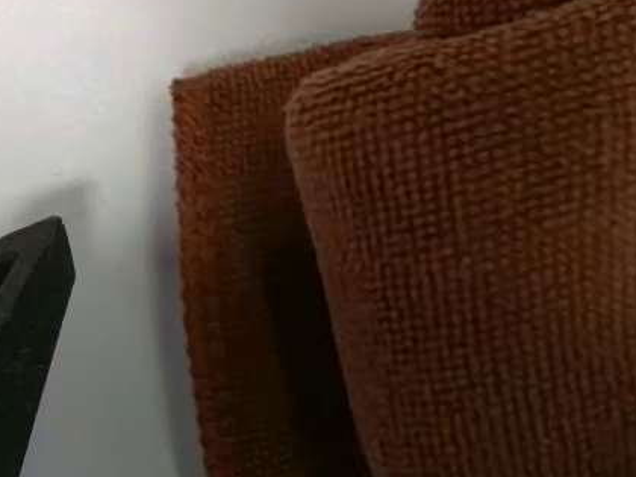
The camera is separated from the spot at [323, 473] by 136 mm.
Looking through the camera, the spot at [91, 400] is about 141 mm away.
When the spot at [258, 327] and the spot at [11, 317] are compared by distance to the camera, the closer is the spot at [11, 317].
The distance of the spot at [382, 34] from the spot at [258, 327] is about 52 mm.
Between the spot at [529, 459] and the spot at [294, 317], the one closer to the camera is the spot at [529, 459].
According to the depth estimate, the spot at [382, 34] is 156 mm from the camera.
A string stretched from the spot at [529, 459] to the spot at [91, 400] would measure 66 mm.
